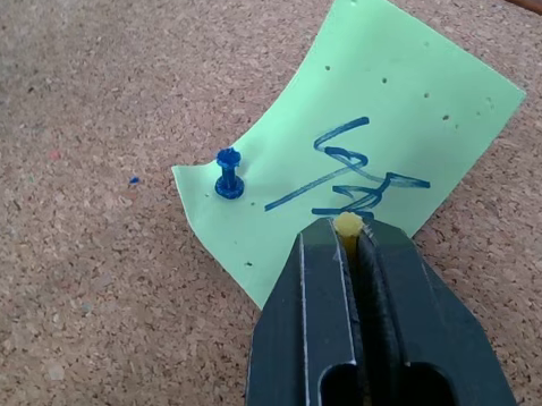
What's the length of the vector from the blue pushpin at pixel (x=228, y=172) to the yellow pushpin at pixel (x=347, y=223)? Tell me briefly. Approximately 1.3 inches.
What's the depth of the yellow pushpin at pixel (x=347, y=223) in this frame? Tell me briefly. The depth is 3.7 inches.
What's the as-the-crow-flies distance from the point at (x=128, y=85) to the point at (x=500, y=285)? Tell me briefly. The distance is about 4.8 inches.
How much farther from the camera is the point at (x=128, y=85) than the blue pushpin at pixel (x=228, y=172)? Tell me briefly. 1.4 inches farther.
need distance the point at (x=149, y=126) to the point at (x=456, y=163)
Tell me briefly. That's roughly 3.4 inches.
